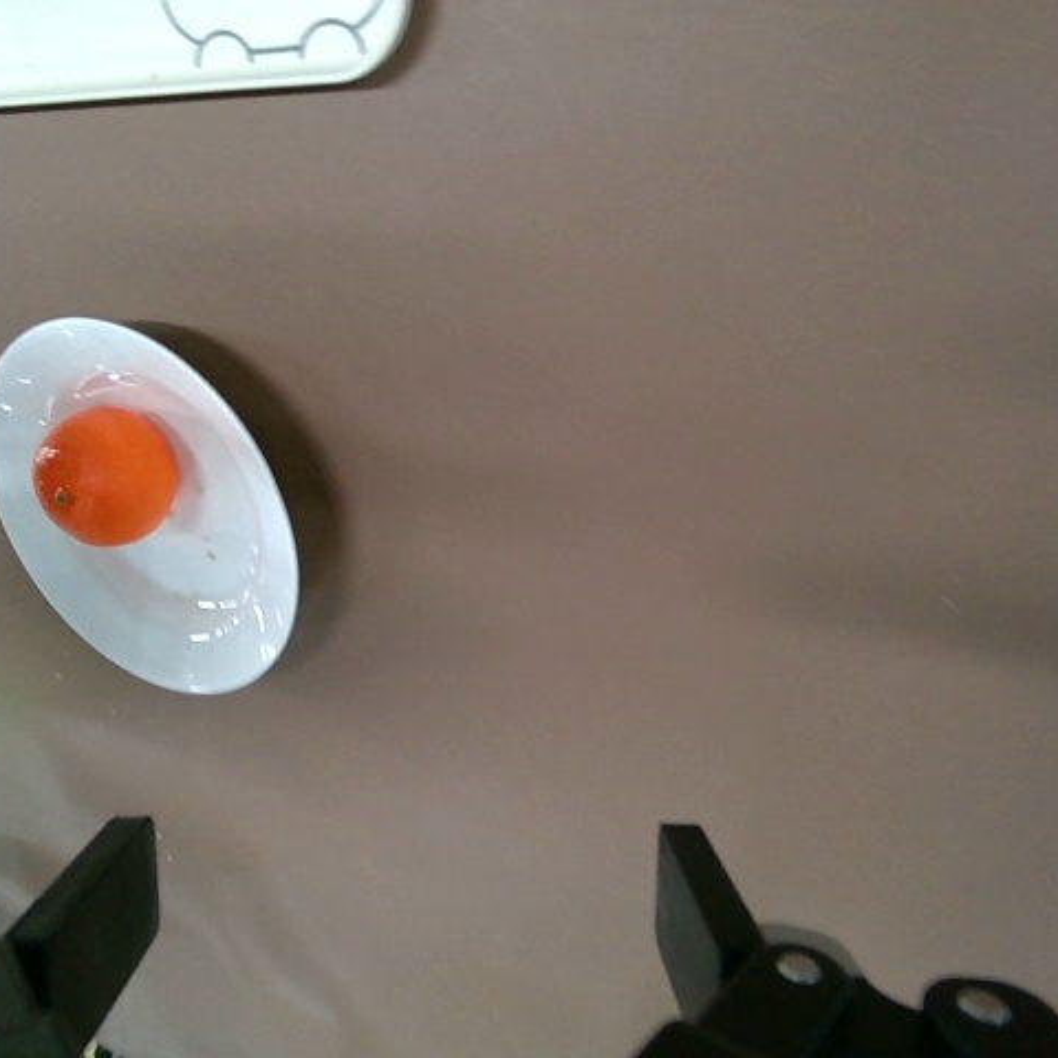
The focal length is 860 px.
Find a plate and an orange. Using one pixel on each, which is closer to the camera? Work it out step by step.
Plate: at (221, 609), depth ≈ 51.3 cm
Orange: at (106, 474), depth ≈ 44.0 cm
Depths: 44.0 < 51.3
Answer: orange
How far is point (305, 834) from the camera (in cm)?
58.5
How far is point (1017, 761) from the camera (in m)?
0.354
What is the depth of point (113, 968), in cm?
13.3
